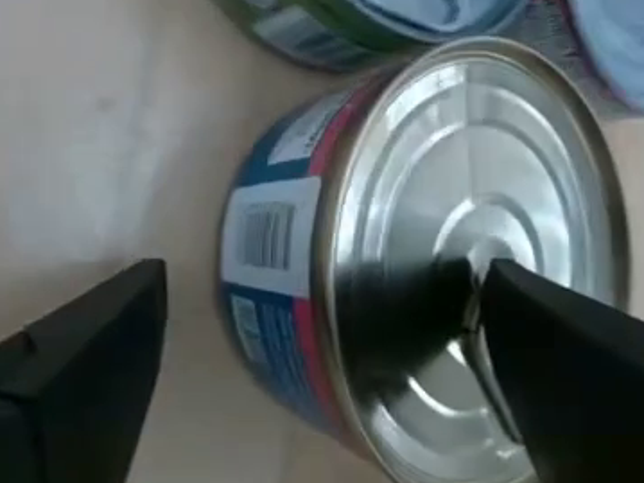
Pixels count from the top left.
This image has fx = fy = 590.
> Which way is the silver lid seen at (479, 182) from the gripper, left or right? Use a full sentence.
Relative to the end effector, the silver lid seen at (479, 182) falls on the right.
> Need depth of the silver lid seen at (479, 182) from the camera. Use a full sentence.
The range from the camera to the silver lid seen at (479, 182) is 0.100 m.
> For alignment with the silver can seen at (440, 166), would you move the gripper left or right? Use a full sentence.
For alignment with the silver can seen at (440, 166), the direction of travel is right.
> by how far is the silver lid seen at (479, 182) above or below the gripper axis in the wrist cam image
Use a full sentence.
On the wrist cam picture, the silver lid seen at (479, 182) is away from where the fingers aim, vertically, by 0.021 m up.
